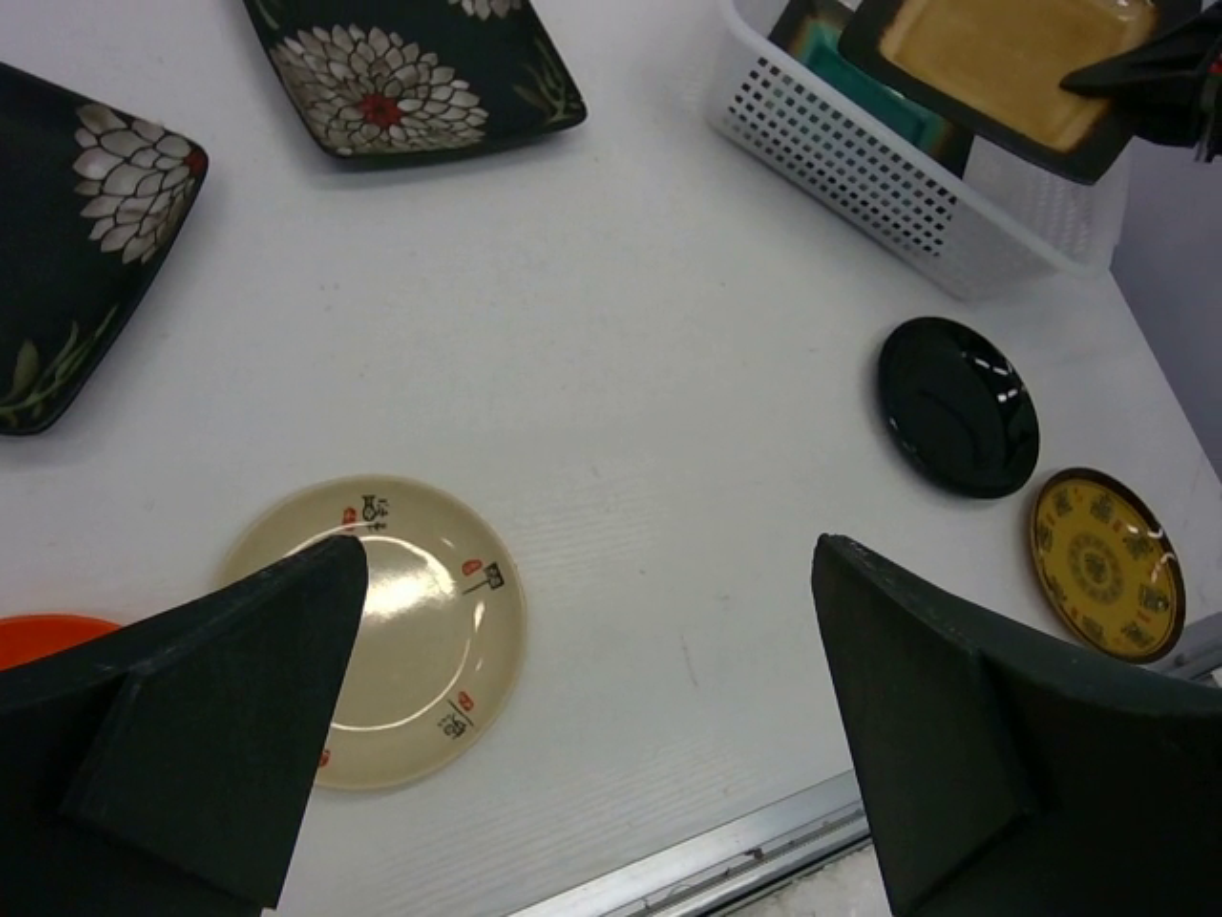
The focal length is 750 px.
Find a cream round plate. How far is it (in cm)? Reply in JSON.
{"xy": [440, 648], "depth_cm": 37.7}
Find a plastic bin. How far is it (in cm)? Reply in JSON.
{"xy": [1007, 224], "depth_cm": 51.0}
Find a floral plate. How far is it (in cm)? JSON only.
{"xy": [417, 81], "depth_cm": 49.0}
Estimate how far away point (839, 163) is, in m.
0.538
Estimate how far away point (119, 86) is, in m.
0.421
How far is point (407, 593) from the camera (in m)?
0.380
